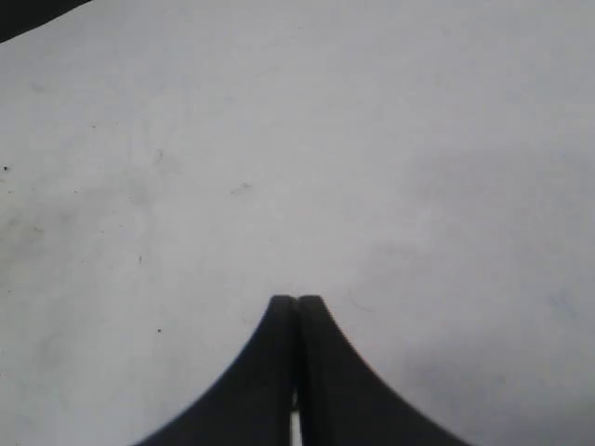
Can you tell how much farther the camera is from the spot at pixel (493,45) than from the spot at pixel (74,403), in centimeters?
7.8
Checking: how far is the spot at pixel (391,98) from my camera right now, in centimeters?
27.9
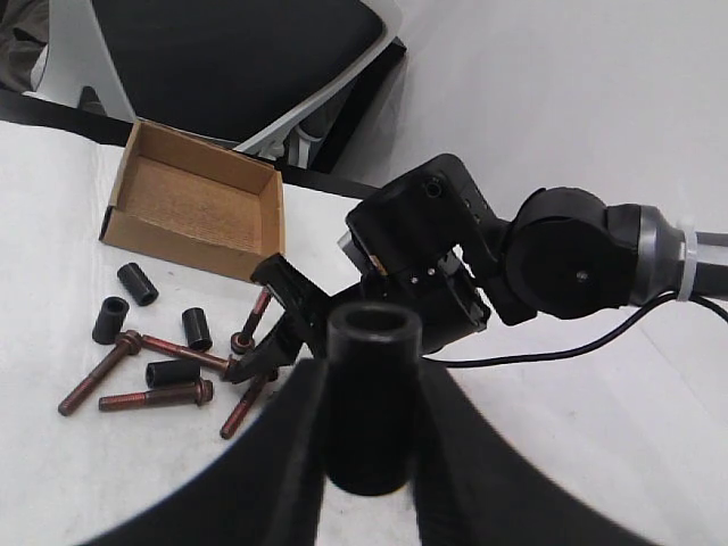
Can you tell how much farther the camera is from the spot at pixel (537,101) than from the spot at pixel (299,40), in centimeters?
27.8
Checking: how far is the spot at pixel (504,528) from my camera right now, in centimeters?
6.2
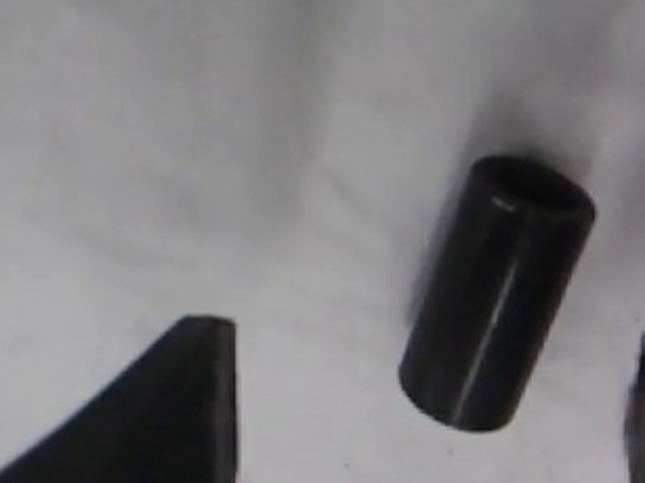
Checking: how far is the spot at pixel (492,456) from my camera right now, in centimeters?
17.1
